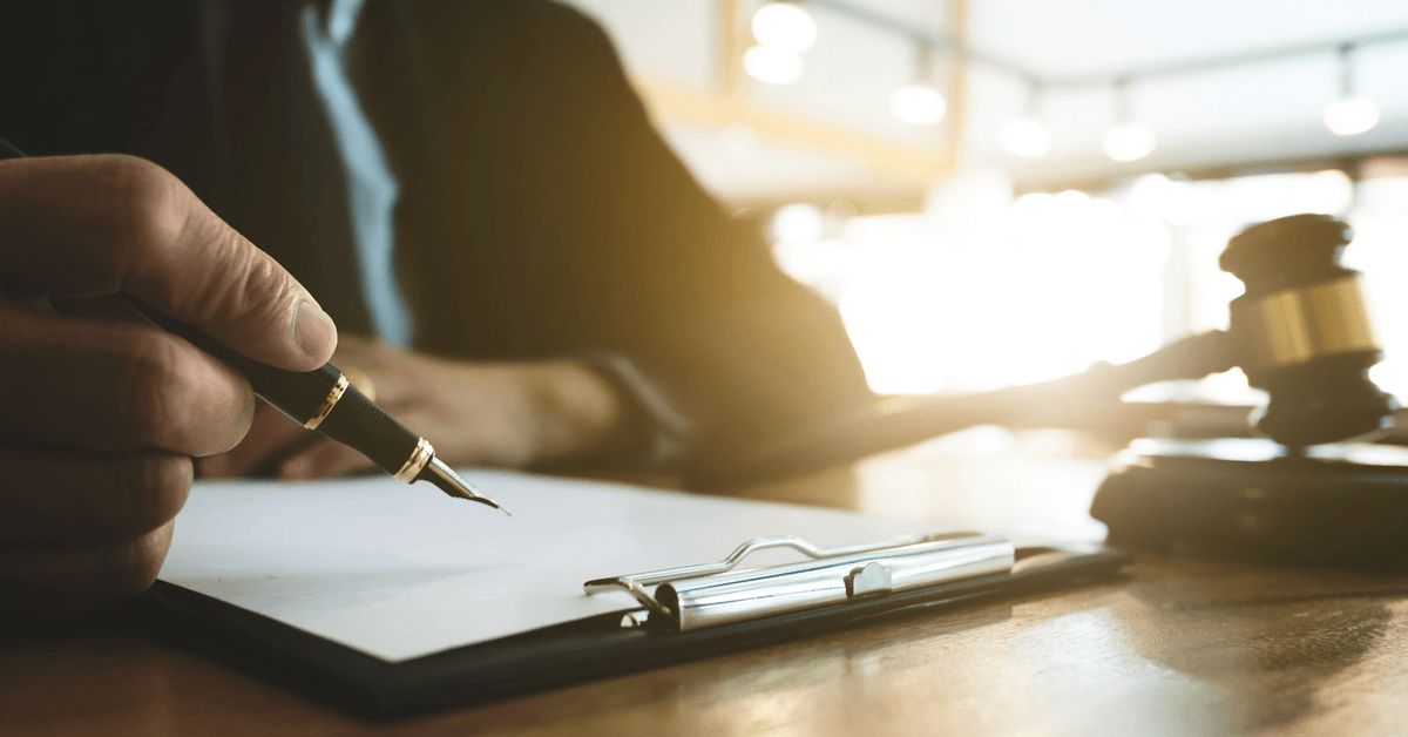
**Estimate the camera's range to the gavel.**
The camera sees the gavel at a depth of 41.7 cm.

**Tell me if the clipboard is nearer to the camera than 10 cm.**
No.

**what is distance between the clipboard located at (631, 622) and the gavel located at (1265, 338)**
A straight line from the clipboard located at (631, 622) to the gavel located at (1265, 338) would be 27.7 cm long.

